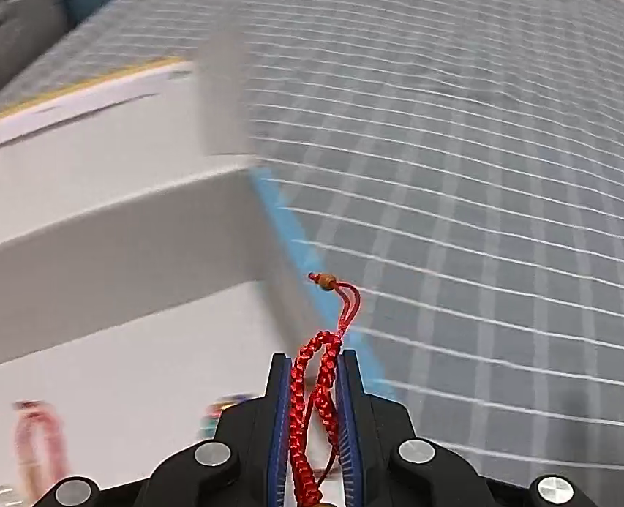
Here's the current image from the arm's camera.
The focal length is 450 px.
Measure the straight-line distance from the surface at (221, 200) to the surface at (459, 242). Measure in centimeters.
Close to 22.8 centimeters.

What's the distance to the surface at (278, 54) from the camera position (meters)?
Looks like 0.659 meters.

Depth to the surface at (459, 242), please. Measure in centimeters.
Looks like 40.4 centimeters.

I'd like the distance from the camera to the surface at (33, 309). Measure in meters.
Close to 0.283 meters.

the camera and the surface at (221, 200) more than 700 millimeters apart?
nope

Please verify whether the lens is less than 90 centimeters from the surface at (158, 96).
yep

